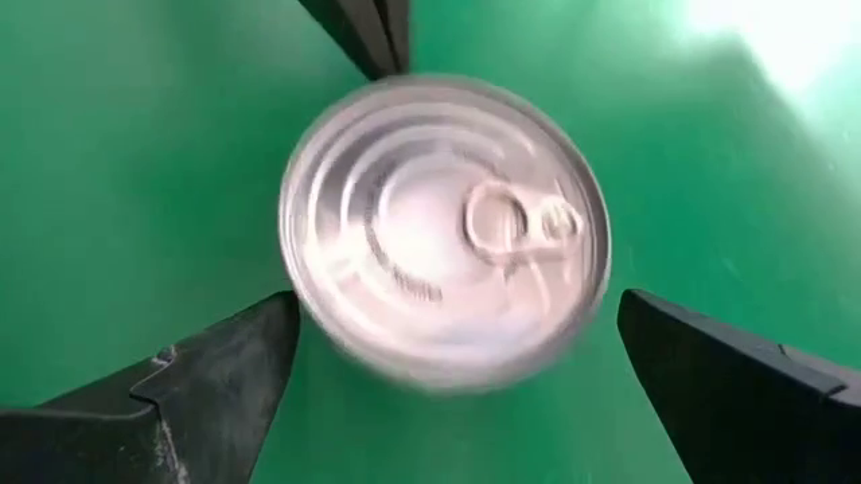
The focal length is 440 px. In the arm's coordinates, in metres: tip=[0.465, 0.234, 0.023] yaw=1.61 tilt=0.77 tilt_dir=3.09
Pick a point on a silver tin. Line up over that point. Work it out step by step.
Silver tin: pixel (444, 226)
Where the gripper would land: (471, 316)
Gap right in the image ≈ -0.007 m
Gap up in the image ≈ 0.018 m
Image right, in the arm's axes = (cos(yaw), sin(yaw)) = (cos(1.61), sin(1.61)) = (-0.039, 0.999)
Image up, in the arm's axes = (-sin(yaw), cos(yaw)) = (-0.999, -0.039)
Move = gap right · image right + gap up · image up = -0.007 · (-0.039, 0.999) + 0.018 · (-0.999, -0.039) = (-0.018, -0.008) m
New position = tip + move = (0.465, 0.234) + (-0.018, -0.008) = (0.447, 0.226) m
Length of the move = √((-0.018)² + (-0.008)²) = 0.01970 m
Lined up before the move (within 0.02 m)? 0.01970 < 0.02, so yes
